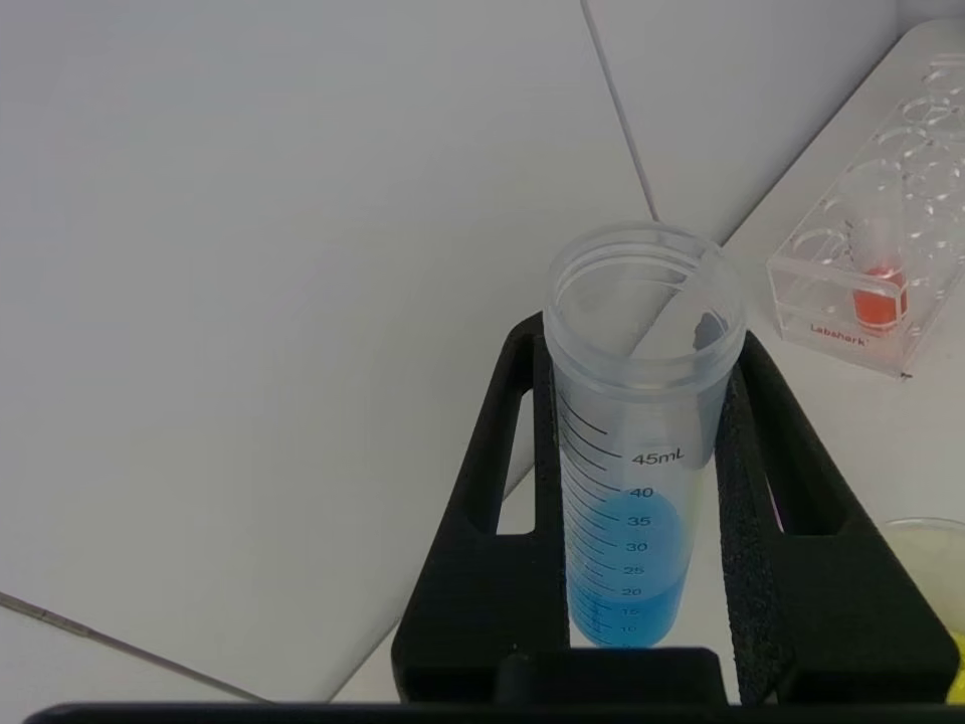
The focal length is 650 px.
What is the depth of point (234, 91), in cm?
27.0
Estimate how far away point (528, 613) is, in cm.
6.9
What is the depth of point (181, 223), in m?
0.269
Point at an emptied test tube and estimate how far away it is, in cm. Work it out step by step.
Pixel: (873, 179)
Endpoints: (867, 162), (889, 330)
Size in the image = sqrt((889 - 867)^2 + (330 - 162)^2) = 169 px
Actual size: about 10.0 cm
Depth = focal length * actual size / size in the image = 650 * 10.0 / 169 = 38.5 cm
